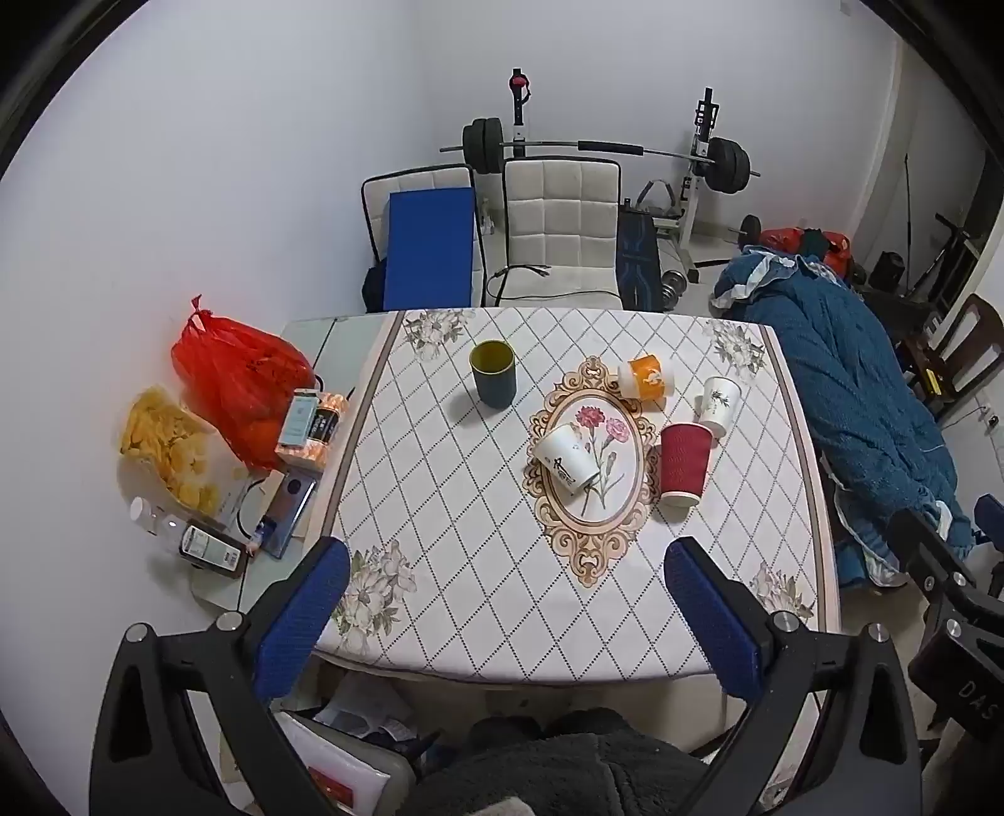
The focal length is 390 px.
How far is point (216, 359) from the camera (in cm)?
53.1
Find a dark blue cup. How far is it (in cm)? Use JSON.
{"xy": [493, 375], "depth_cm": 59.2}
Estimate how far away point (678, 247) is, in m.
2.088
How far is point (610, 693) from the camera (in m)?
0.976
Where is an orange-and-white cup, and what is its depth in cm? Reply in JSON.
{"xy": [646, 375], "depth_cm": 61.6}
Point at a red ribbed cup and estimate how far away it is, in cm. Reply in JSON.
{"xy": [683, 463], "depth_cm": 52.8}
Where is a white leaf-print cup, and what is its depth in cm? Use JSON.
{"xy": [719, 405], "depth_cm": 58.3}
